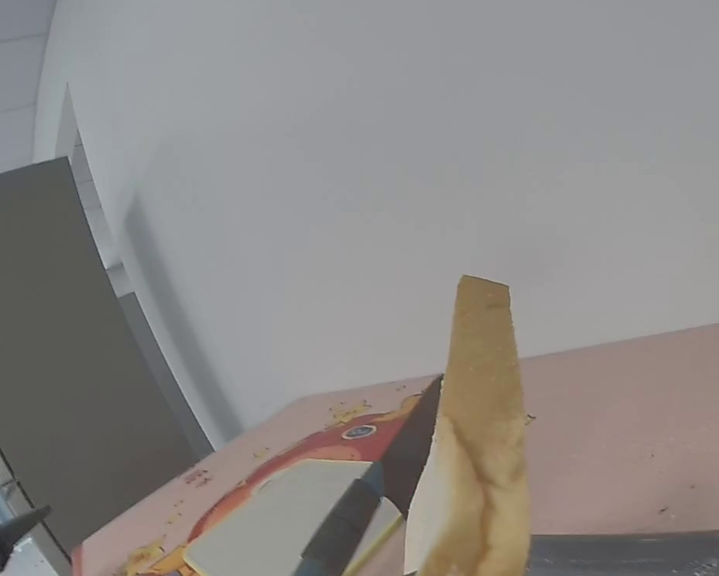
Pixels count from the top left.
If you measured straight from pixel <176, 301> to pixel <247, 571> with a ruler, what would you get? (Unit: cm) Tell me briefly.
The segment joining pixel <176, 301> and pixel <247, 571> has a length of 115.8 cm.

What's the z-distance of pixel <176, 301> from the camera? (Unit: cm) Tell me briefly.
Seen from the camera, pixel <176, 301> lies at a depth of 131.8 cm.

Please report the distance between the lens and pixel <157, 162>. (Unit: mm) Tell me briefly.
In this image, the depth of pixel <157, 162> is roughly 1147 mm.

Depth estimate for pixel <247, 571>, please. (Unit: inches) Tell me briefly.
From the lens, pixel <247, 571> is about 11.5 in away.

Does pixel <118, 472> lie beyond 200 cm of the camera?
no

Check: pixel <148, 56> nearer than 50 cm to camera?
no

